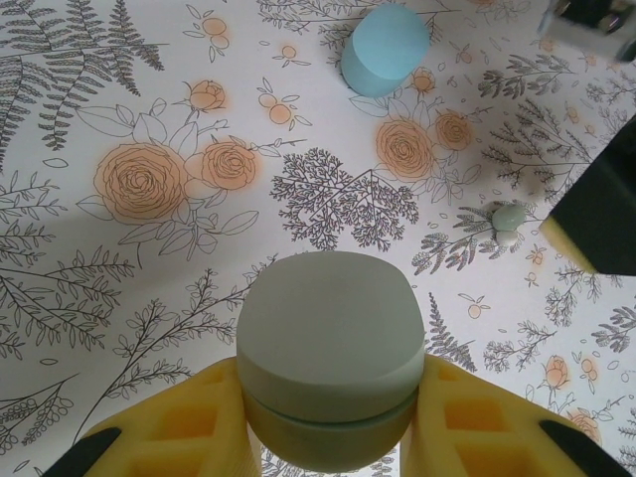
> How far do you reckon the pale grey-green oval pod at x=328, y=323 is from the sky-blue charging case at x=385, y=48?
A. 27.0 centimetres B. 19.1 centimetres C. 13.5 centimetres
B
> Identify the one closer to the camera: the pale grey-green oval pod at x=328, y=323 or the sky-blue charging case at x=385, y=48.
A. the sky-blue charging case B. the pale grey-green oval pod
B
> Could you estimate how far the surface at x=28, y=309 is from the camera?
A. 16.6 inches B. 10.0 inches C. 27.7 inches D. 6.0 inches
D
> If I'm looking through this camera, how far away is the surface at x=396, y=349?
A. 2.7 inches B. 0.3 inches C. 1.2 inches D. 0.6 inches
A
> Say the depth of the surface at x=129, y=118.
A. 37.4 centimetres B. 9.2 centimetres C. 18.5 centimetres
C
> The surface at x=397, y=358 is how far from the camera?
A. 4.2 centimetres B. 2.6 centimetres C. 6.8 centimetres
C
